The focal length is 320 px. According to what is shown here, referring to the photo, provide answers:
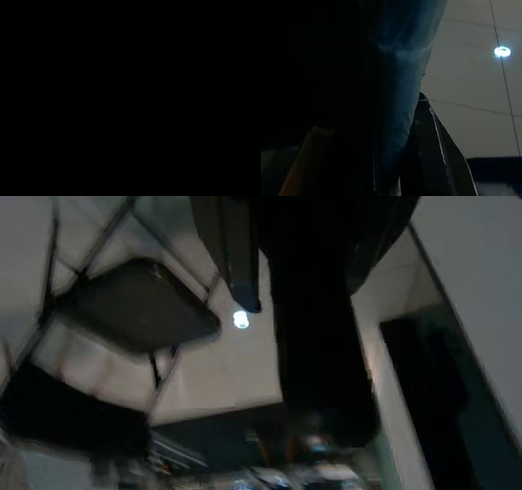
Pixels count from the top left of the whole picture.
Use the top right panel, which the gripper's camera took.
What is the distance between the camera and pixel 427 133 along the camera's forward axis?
77 mm

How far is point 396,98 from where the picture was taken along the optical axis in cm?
6.8

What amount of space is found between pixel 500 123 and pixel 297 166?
2.156ft

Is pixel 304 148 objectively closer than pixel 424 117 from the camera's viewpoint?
No

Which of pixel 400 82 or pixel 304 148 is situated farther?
pixel 304 148

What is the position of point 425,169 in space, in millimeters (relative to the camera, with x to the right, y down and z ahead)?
(7, 15, 71)

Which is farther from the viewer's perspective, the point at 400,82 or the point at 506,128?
the point at 506,128

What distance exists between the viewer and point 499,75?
1217mm

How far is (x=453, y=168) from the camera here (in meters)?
0.07

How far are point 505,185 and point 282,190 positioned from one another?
43.8 centimetres

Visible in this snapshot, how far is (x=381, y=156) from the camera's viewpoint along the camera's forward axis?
7.7 cm

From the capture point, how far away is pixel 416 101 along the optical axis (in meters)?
0.07

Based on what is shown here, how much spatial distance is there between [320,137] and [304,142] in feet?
0.18

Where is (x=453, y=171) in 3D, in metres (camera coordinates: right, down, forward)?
(0.013, 0.016, 0.072)

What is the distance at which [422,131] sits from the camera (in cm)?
7.8

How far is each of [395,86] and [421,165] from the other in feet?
0.06

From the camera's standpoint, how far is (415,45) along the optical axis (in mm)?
63

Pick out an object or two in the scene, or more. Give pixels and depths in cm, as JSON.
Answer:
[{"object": "metal broom stick", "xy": [410, 31], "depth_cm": 6.1}]
